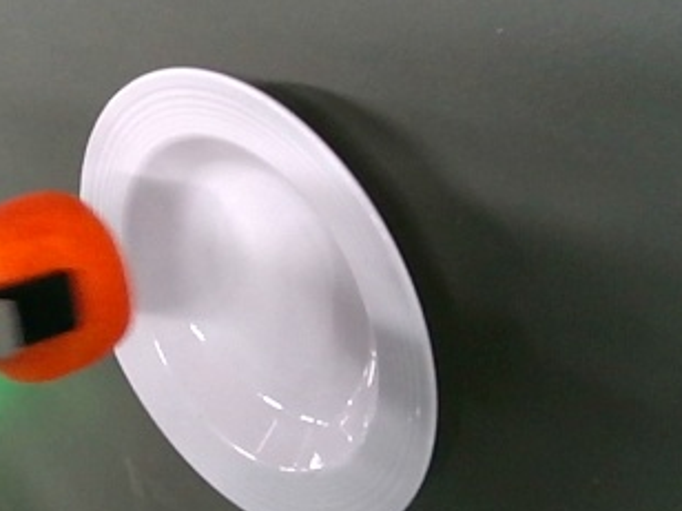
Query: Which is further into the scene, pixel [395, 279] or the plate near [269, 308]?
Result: The plate near [269, 308].
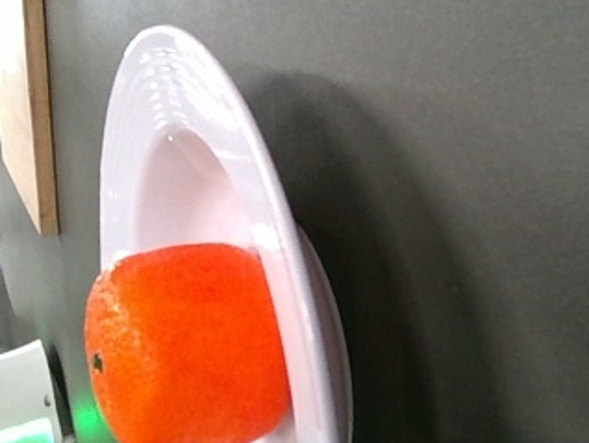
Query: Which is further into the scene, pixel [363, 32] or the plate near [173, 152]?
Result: The plate near [173, 152].
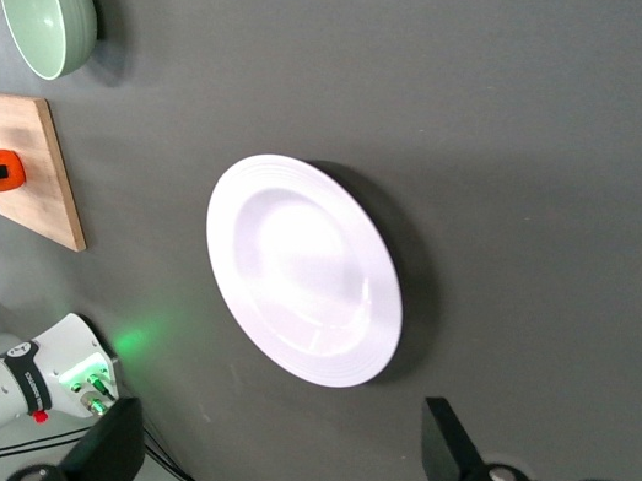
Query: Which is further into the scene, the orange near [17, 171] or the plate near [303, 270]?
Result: The orange.
